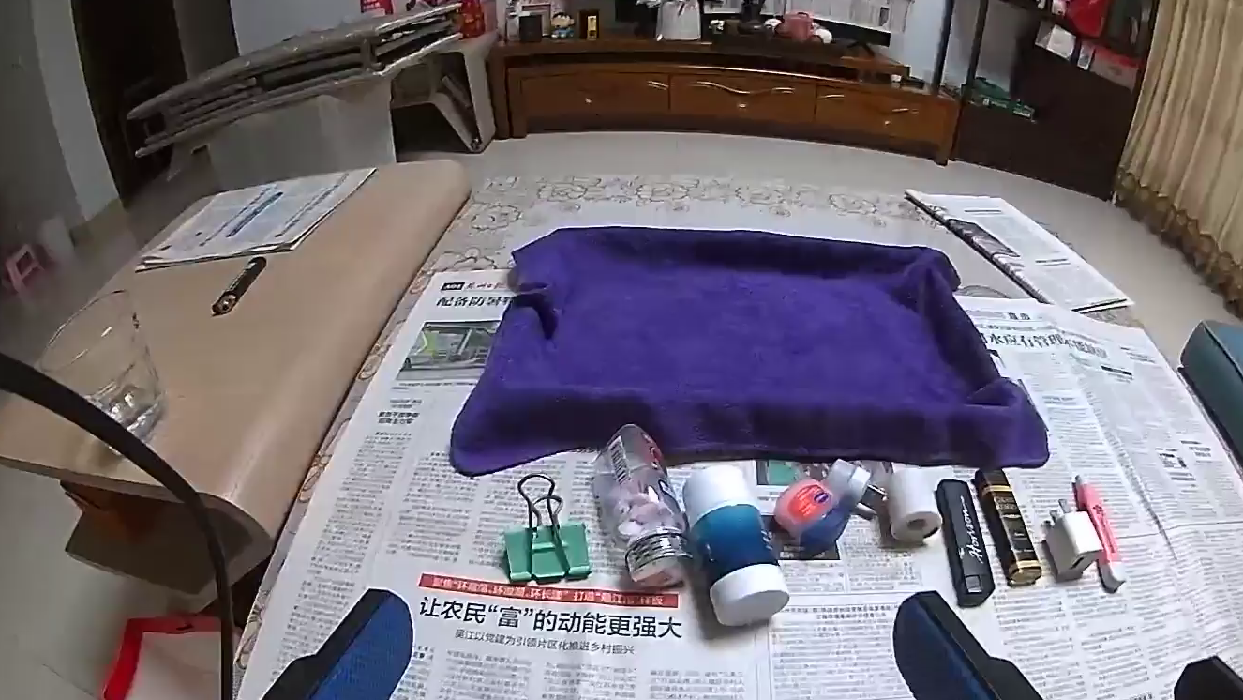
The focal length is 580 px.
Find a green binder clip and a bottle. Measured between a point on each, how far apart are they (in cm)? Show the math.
Green binder clip: at (551, 551), depth ≈ 27.9 cm
Bottle: at (728, 539), depth ≈ 26.1 cm
Gap across the image ≈ 8.6 cm
Depth gap = 27.9 - 26.1 = 1.8 cm
Total distance = √(gap across the image² + depth gap²) = √(8.6² + 1.8²) = 8.8 cm
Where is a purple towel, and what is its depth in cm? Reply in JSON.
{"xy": [734, 343], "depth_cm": 40.5}
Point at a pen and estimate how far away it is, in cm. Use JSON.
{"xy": [1087, 496], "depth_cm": 30.2}
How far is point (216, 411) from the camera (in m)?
0.30
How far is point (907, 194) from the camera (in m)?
0.64
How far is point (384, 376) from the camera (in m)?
0.39
